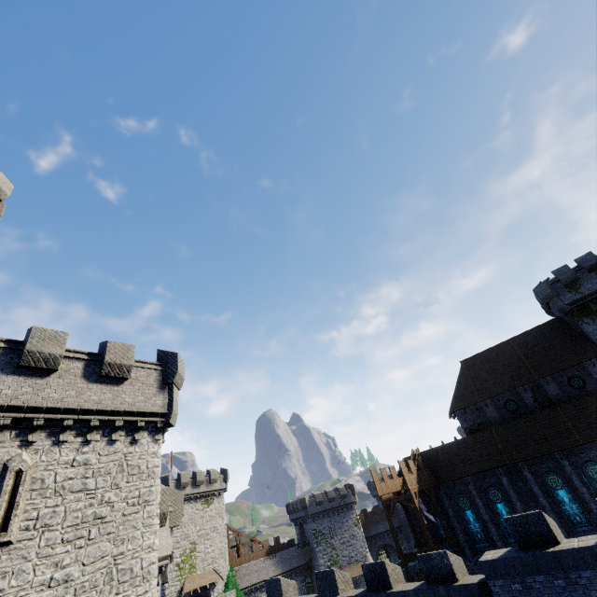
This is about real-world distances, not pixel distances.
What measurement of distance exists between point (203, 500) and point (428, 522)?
1291 inches

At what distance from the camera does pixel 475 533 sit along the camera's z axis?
27797mm

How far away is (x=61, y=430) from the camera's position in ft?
41.0

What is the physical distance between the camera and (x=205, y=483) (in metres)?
47.1

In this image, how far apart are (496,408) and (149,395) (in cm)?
3394

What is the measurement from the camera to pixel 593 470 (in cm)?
2411

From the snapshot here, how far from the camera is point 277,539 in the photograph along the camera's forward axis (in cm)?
5141

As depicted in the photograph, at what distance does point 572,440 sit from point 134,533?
3258 centimetres

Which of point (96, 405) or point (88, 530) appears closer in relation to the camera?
point (88, 530)

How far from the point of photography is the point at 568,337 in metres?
30.8

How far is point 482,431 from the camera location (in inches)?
1217

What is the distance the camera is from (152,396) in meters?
15.7

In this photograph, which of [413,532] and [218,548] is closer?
[413,532]

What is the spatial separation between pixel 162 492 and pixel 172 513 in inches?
127

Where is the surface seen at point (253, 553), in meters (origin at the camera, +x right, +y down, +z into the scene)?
(-7.33, 41.35, 48.38)

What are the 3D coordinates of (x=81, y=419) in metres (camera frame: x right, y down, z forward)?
(-9.48, 5.28, 13.05)

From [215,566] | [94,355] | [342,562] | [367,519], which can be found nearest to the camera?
[94,355]

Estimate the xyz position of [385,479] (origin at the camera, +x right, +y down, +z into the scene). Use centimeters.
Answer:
(869, 1807, 2973)

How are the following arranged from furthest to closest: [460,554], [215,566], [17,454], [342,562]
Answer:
[342,562]
[215,566]
[460,554]
[17,454]

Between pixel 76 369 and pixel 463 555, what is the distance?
117ft

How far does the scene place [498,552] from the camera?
1127 cm

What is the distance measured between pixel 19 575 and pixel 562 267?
44.0 metres
